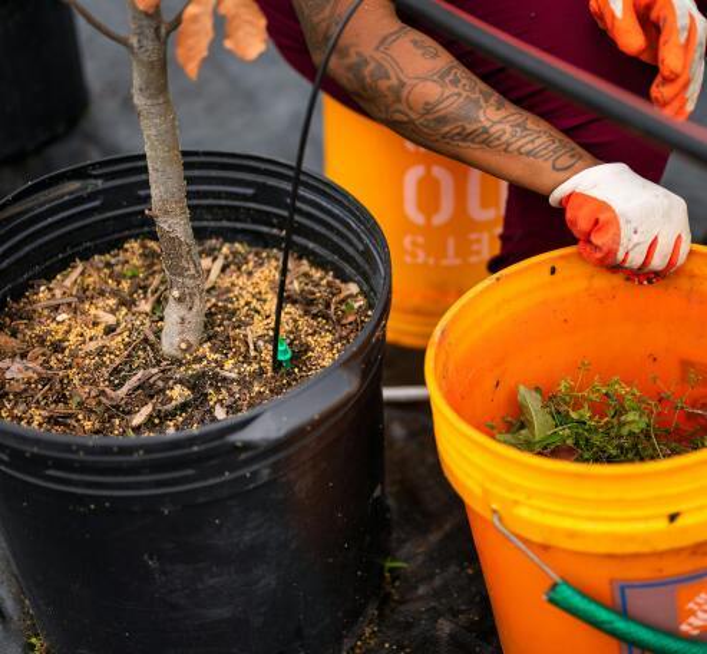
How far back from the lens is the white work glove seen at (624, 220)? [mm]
1234 millimeters.
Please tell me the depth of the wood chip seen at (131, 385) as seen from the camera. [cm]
130.7 centimeters.
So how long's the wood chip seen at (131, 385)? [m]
0.055 meters.
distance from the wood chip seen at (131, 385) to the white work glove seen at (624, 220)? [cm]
44.7 centimeters.
